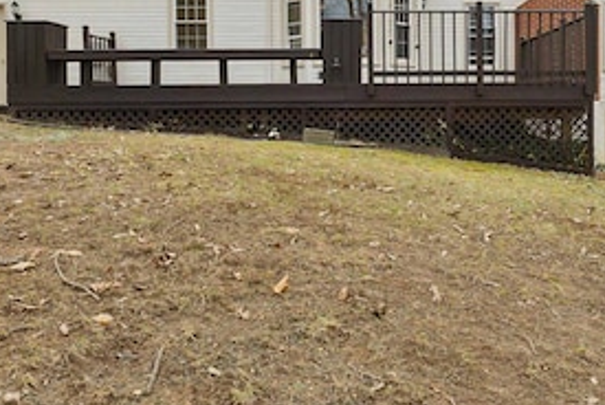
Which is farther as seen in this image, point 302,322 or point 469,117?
point 469,117

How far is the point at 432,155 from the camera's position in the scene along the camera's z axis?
9782 mm

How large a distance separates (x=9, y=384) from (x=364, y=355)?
1.46m

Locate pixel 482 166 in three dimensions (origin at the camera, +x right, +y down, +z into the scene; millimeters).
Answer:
(2360, -473, 9185)

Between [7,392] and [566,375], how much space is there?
7.83 feet

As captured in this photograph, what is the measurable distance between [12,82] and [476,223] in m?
7.38

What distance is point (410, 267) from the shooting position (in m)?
4.45

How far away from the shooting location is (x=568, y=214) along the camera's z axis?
6.14m

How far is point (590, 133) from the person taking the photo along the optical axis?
375 inches

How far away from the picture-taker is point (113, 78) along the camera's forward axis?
11.8 metres

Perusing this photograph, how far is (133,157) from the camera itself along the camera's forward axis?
21.8 feet

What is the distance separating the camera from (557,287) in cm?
443

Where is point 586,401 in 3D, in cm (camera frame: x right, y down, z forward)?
(126, 87, 317)

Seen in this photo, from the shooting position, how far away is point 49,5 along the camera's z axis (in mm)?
14789

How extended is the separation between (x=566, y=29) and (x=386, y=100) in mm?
2737

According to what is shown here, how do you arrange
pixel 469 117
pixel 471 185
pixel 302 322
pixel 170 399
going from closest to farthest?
pixel 170 399
pixel 302 322
pixel 471 185
pixel 469 117

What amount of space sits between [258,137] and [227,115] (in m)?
0.59

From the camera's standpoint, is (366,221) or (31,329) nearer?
(31,329)

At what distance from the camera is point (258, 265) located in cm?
429

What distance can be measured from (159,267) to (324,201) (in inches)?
70.6

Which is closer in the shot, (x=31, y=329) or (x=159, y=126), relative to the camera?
(x=31, y=329)

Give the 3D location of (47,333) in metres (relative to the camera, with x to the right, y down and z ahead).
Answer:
(-1.11, 0.56, 3.48)

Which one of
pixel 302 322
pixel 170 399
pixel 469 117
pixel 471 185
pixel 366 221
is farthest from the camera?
pixel 469 117
